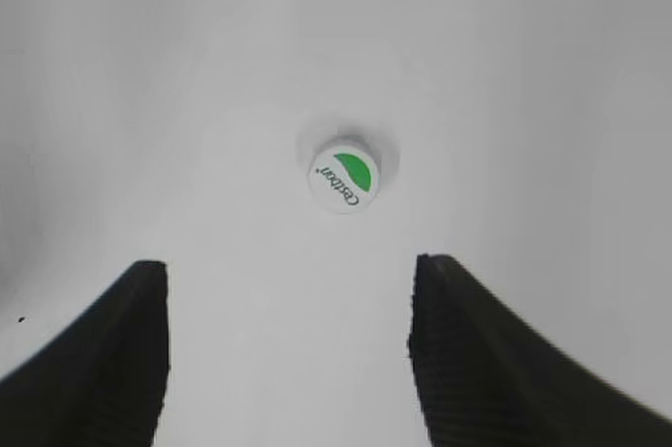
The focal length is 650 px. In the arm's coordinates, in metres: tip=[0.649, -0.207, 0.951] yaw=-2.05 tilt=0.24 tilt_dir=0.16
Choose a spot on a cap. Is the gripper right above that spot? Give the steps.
Cap: at (344, 177)
Spot straight below the gripper: (340, 142)
Offset right in the image ≈ 0.002 m
Offset up in the image ≈ -0.016 m
Image right, in the arm's axes = (cos(yaw), sin(yaw)) = (cos(-2.05), sin(-2.05)) = (-0.461, -0.887)
Image up, in the arm's axes = (-sin(yaw), cos(yaw)) = (0.887, -0.461)
Move = offset right × image right + offset up × image up = 0.002 × (-0.461, -0.887) + (-0.016) × (0.887, -0.461) = (-0.015, 0.006) m
Goal = tip + move = (0.649, -0.207) + (-0.015, 0.006) = (0.634, -0.201) m
Length of the move = √((-0.015)² + 0.006²) = 0.016 m
Lined up (within 0.02 m)? 0.016 < 0.02, so yes
